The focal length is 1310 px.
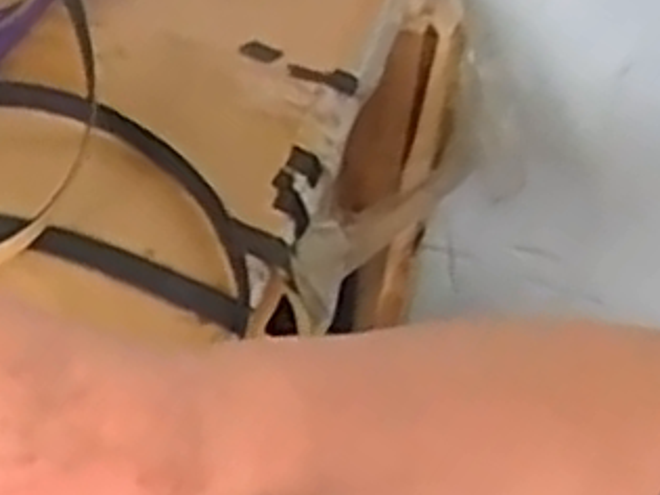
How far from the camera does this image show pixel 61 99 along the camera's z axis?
0.57 m

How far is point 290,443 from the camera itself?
10.31 inches

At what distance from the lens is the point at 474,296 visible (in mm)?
952

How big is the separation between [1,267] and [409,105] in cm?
33.4

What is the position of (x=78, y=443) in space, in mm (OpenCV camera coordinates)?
(-44, 34, 225)

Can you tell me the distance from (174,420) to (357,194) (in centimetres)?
58.7

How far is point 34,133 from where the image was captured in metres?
0.56

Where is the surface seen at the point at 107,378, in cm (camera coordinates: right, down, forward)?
(-4.0, 2.4, 23.6)

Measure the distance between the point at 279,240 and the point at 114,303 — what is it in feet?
0.27

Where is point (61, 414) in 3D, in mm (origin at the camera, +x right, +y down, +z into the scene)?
(-46, 29, 225)

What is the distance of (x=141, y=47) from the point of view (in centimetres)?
64.0

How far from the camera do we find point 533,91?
0.83 metres

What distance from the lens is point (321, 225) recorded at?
692 millimetres

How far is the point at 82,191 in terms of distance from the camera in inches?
21.19

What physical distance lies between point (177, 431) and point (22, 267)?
0.29 metres

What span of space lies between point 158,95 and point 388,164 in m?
0.23

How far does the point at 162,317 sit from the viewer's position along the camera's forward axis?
51.7 cm

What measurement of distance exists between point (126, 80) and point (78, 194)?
0.10 m
